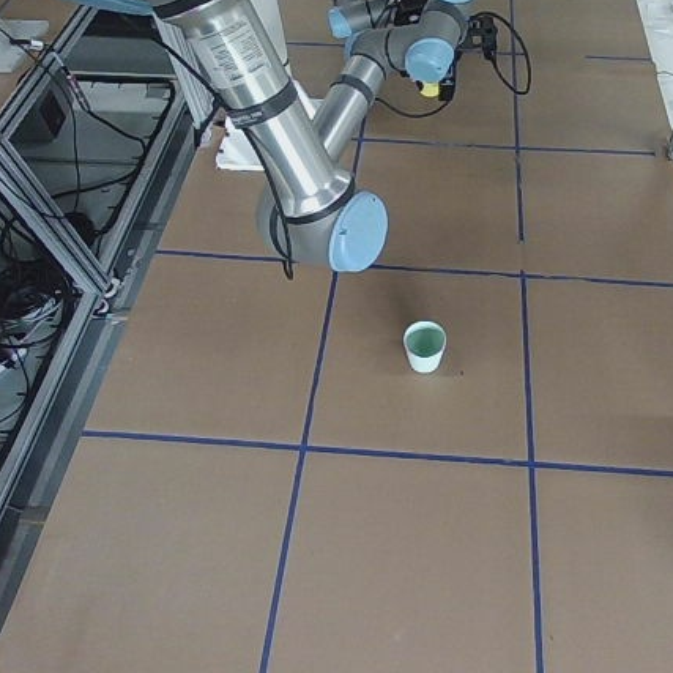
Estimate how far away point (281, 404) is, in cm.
107.3
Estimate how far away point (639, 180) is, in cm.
140.3
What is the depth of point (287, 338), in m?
1.149
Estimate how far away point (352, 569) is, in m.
0.912
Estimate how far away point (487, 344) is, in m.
1.142
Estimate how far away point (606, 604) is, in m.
0.885
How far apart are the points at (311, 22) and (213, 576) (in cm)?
152.5
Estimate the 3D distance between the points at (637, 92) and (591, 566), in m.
1.231
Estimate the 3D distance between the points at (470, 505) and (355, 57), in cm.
80.0
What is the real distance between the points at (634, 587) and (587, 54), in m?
1.406
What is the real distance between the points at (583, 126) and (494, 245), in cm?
47.5
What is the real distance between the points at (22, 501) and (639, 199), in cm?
197.4
